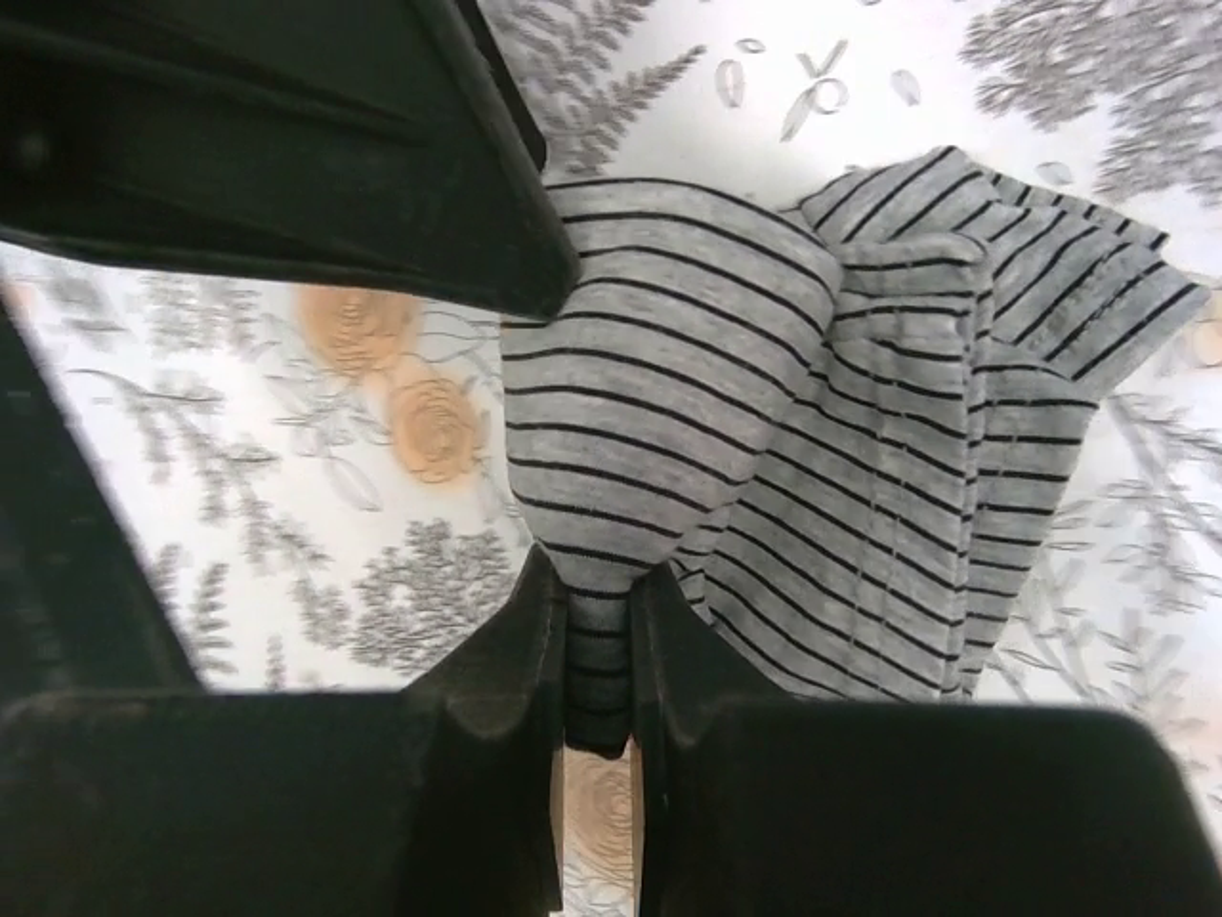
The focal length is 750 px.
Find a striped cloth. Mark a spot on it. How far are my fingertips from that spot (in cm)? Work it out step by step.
Where the fingertips would meet: pixel (604, 563), depth ≈ 14.9 cm
Striped cloth: pixel (829, 419), depth ≈ 13.9 cm
Ahead = object depth - fingertip depth = 13.9 - 14.9 = -1.0 cm
Right of the fingertips ≈ 4.2 cm
Down from the fingertips ≈ -2.8 cm
Straight-line distance = √(ahead² + right² + down²) = √((-1.0)² + 4.2² + (-2.8)²) = 5.1 cm
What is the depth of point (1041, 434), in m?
0.135
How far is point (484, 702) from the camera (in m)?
0.074
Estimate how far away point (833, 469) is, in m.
0.138
